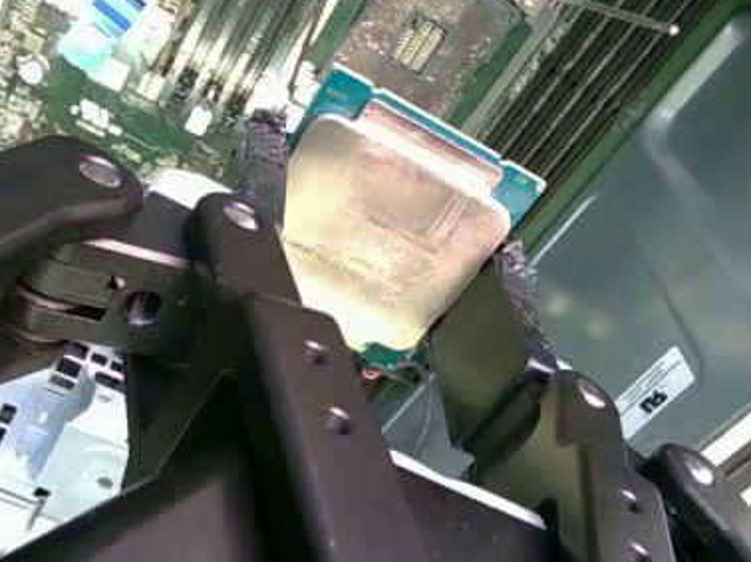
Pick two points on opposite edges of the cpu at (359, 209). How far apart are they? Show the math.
Physical size ≈ 4.2 cm
Opposite edges: (286, 166), (472, 277)
Size in pixels = √((472 − 286)² + (277 − 166)²) = 217 px
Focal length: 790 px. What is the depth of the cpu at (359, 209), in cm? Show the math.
Depth = focal length × physical size / size in pixels = 790 × 4.2 / 217 = 15.3 cm
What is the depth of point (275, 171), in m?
0.132
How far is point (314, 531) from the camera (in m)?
0.066
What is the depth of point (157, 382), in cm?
11.4
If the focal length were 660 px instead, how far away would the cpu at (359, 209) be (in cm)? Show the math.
Depth = focal length × physical size / size in pixels = 660 × 4.2 / 217 = 12.8 cm
